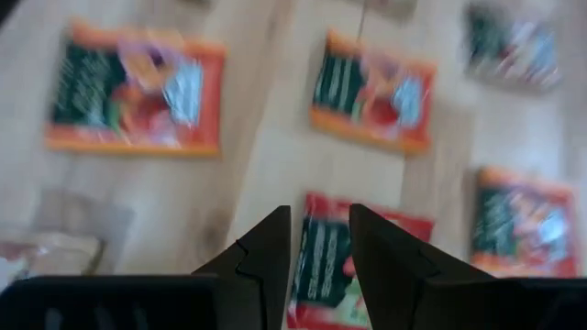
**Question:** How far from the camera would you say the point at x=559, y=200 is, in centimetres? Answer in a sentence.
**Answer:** Looking through the camera, the point at x=559, y=200 is about 19.6 centimeters away.

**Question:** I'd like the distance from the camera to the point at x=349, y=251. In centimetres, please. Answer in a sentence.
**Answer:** The point at x=349, y=251 lies at roughly 15.3 centimeters from the camera.

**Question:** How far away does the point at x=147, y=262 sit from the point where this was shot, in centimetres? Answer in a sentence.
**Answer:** In this image, the depth of the point at x=147, y=262 is roughly 13.2 centimeters.

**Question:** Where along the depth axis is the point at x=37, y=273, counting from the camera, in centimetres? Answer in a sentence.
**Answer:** The depth of the point at x=37, y=273 is 11.9 centimeters.

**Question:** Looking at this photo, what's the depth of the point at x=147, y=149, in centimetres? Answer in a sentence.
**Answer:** Seen from the camera, the point at x=147, y=149 lies at a depth of 13.9 centimeters.

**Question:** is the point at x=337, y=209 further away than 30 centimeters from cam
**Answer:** nope

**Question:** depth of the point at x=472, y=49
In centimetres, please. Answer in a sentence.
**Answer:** The estimated depth of the point at x=472, y=49 from the camera is 20.6 centimeters.

